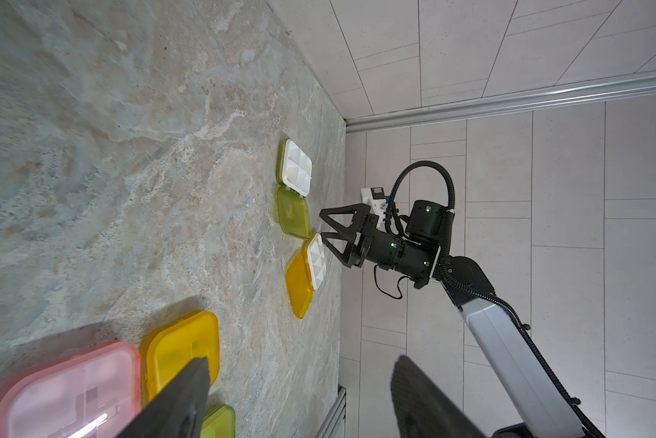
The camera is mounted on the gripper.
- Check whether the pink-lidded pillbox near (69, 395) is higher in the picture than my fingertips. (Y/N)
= N
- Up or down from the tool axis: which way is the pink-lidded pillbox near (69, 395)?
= down
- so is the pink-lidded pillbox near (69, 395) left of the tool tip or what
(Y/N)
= Y
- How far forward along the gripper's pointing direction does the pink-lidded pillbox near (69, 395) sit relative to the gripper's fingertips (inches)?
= 1.3
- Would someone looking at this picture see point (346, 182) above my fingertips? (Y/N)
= Y
